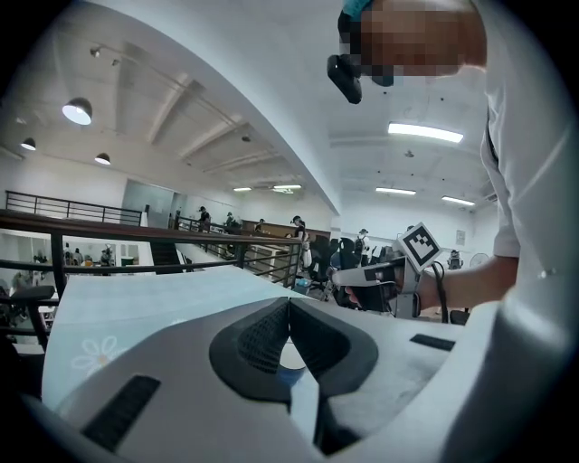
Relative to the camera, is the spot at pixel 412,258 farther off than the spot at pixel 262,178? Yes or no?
No.
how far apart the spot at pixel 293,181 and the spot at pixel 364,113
The distance is about 3.91 metres.
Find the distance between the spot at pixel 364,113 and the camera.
I'd say 2.04 metres.
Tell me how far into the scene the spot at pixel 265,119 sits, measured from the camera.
Depth: 1.17 metres.
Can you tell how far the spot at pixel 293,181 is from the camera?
I'd say 5.71 metres.
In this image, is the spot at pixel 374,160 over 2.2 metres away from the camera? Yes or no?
Yes.
